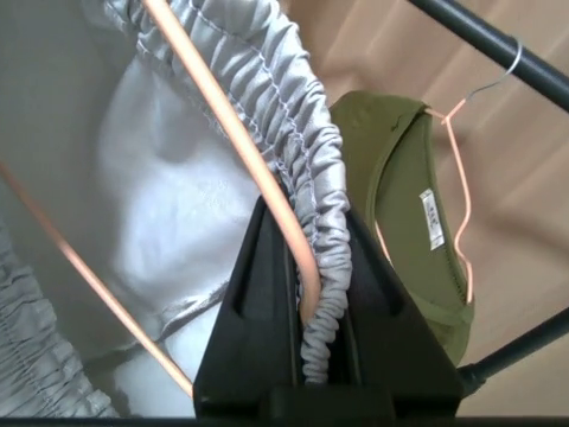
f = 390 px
- I need the actual distance from the spot at (359, 185) to the spot at (557, 273), not the on-screen one. In inches, please.
- 13.1 inches
- Work out how far the spot at (365, 18) is from the camera's viewpoint. In inches, please.
- 22.6 inches
- What's the depth of the spot at (520, 135) in this frame? In inches, please.
- 20.8 inches
- From the camera, how far is the spot at (347, 126)? In inches, please.
- 21.1 inches
- Say the depth of the spot at (359, 185). In inches, please.
- 18.4 inches
- Determine whether the spot at (557, 273) is positioned farther from the camera than the spot at (369, 141).
- yes
- Estimate the camera's range to the spot at (360, 138). In inches, please.
- 19.5 inches
